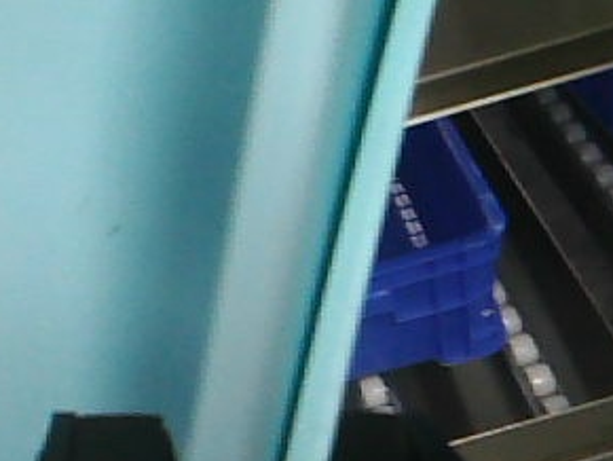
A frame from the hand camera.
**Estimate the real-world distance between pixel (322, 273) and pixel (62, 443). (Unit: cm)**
approx 3.2 cm

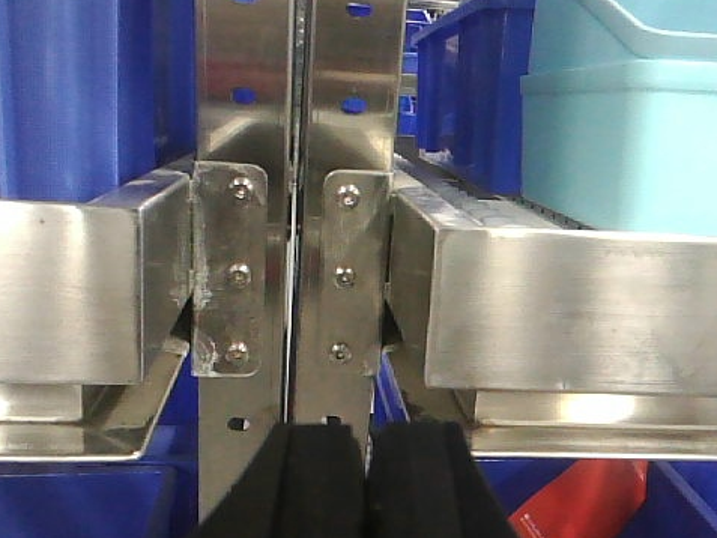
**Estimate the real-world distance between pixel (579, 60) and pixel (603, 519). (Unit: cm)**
approx 68.4 cm

